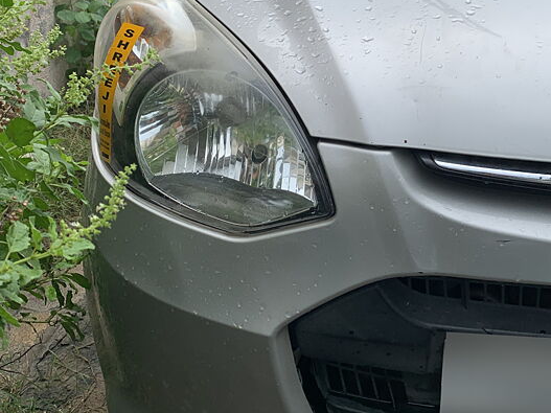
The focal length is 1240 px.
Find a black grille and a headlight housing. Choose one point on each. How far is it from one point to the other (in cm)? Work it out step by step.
Black grille: pixel (496, 292), depth: about 161.2 cm
Headlight housing: pixel (206, 120), depth: about 166.0 cm
Difference across the image: about 44.3 cm
Depth difference = 166.0 - 161.2 = 4.8 cm
Straight-line distance = sqrt(difference across the image^2 + depth difference^2) = sqrt(44.3^2 + 4.8^2) = 44.6 cm
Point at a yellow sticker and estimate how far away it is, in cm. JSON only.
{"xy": [111, 83], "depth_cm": 173.0}
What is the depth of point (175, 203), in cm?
164.3
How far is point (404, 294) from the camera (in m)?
1.617
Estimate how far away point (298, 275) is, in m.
1.558
